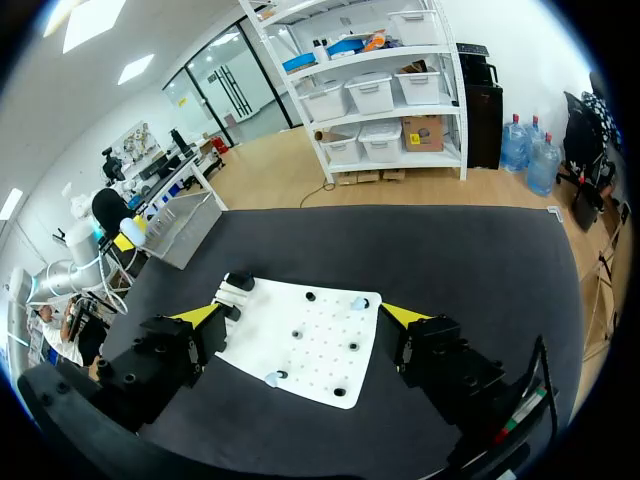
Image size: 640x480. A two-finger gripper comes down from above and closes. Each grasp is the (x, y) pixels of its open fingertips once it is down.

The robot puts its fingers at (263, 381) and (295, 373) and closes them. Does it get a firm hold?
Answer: Yes

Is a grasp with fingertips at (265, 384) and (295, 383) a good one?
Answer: Yes

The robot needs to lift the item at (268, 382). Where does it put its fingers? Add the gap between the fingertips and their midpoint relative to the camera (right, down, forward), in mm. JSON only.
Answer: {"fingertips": [[273, 391], [285, 365]], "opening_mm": 40, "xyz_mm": [-36, 186, 223]}

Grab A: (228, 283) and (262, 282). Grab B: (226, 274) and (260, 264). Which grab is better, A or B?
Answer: A

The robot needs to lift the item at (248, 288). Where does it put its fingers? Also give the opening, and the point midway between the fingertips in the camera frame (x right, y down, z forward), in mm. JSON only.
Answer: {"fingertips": [[227, 288], [262, 280]], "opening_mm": 81, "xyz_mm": [-113, 92, 358]}

